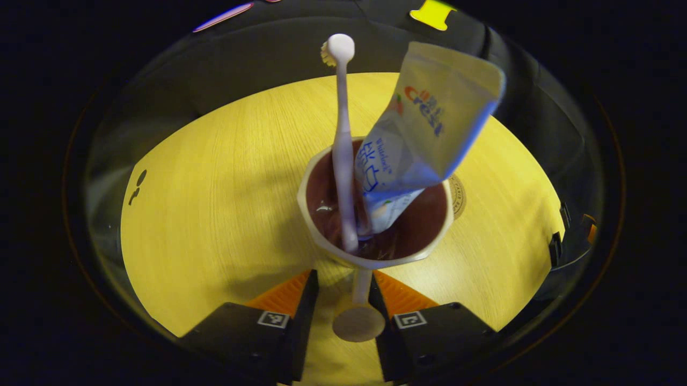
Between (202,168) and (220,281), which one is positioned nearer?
(220,281)

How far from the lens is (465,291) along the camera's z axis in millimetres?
126

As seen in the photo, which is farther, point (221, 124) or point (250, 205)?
point (221, 124)

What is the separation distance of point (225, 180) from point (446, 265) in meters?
0.285

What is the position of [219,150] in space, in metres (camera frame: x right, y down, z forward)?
(-0.197, -0.085, 0.212)

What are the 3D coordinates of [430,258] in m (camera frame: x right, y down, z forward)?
(0.088, 0.070, 0.149)

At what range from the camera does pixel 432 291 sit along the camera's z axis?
0.131m

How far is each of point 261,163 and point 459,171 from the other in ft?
0.882

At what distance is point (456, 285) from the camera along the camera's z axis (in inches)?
5.20

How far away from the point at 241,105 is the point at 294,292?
1.312ft

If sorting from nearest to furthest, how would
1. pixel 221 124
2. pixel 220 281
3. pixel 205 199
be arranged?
pixel 220 281 < pixel 205 199 < pixel 221 124

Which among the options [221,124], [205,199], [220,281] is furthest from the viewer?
[221,124]

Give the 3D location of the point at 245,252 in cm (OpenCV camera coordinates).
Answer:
(-10.0, 6.3, 14.6)

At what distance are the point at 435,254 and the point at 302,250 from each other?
0.134m

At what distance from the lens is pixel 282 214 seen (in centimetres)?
16.7

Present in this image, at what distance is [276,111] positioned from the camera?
253 millimetres

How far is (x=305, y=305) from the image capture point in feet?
0.292

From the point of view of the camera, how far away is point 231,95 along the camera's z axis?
268mm

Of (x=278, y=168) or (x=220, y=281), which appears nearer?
(x=220, y=281)

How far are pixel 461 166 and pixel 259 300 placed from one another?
0.942 feet

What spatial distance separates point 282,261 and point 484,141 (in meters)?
0.402

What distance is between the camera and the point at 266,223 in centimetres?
16.2

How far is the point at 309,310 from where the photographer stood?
98 millimetres
